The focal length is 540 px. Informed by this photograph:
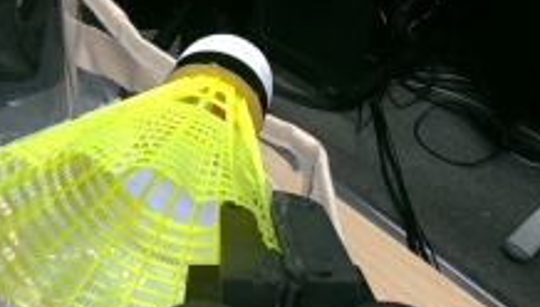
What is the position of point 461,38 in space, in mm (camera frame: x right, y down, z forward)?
(632, -377, 1895)

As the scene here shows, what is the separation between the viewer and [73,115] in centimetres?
33.8

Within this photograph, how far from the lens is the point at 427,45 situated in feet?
6.117

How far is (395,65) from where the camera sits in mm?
1758

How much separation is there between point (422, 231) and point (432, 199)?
0.423 ft

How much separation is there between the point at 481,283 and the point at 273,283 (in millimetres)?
1321

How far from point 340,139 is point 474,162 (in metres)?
0.389

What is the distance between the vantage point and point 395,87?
1851mm

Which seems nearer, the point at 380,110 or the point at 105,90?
the point at 105,90

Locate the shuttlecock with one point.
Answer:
(120,216)

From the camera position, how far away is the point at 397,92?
1.829 meters

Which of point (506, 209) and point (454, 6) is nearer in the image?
point (506, 209)

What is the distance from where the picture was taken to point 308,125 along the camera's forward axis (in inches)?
64.49

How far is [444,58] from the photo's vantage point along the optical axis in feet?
6.435

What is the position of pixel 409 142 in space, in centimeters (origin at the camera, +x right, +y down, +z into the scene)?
(40.8, -2.9, 164.1)

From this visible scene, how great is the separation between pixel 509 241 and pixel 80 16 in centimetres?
128.9

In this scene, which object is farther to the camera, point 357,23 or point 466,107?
point 466,107

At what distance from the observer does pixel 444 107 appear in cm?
180.0
